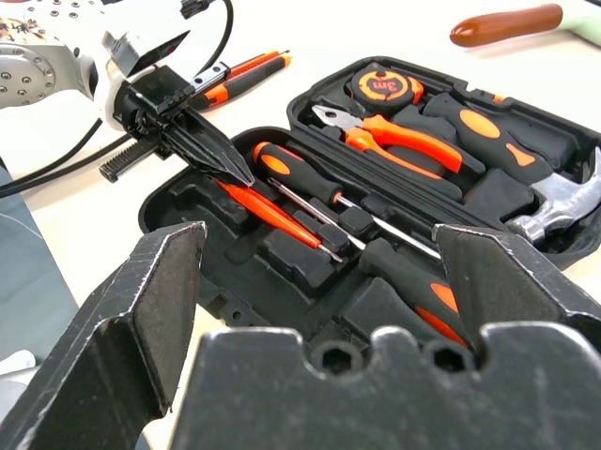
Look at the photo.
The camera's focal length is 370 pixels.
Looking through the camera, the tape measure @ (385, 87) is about 34.0 centimetres away.
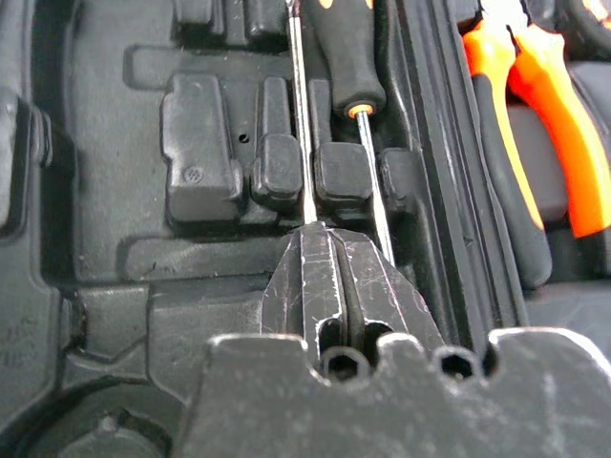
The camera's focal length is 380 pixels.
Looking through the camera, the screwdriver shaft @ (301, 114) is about 12.7 centimetres away.
